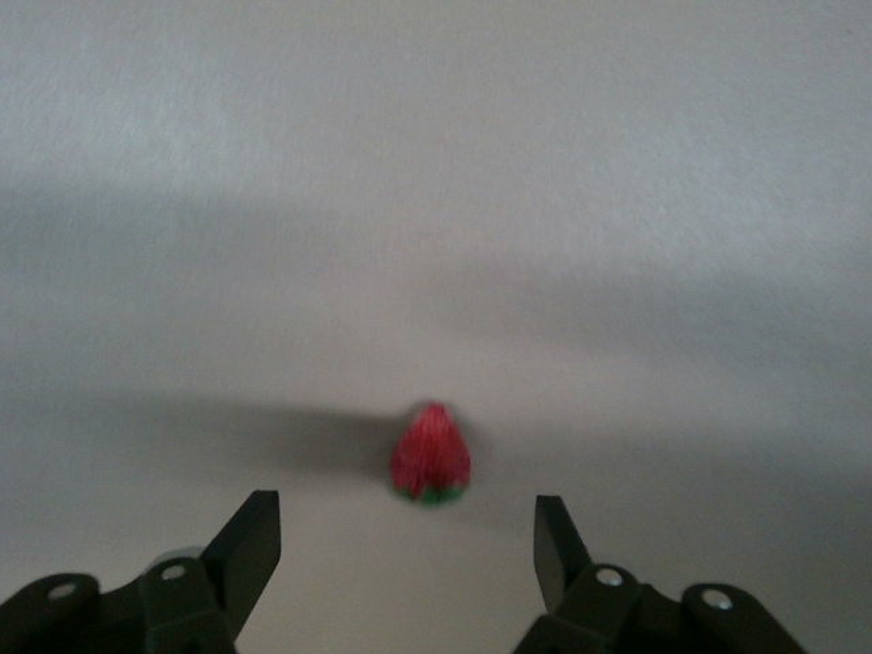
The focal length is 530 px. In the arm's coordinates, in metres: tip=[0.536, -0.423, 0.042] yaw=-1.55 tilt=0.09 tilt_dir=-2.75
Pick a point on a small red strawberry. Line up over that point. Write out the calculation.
Small red strawberry: at (431, 457)
Going straight down, the gripper lands at: (410, 471)
Gap right in the image ≈ 0.008 m
Gap up in the image ≈ 0.006 m
Image right, in the arm's axes = (cos(yaw), sin(yaw)) = (cos(-1.55), sin(-1.55)) = (0.021, -1.000)
Image up, in the arm's axes = (-sin(yaw), cos(yaw)) = (1.000, 0.021)
Move = gap right · image right + gap up · image up = 0.008 · (0.021, -1.000) + 0.006 · (1.000, 0.021) = (0.006, -0.008) m
New position = tip + move = (0.536, -0.423) + (0.006, -0.008) = (0.542, -0.431) m
Length of the move = √(0.006² + (-0.008)²) = 0.010 m
Lined up before the move (within 0.02 m)? 0.010 < 0.02, so yes
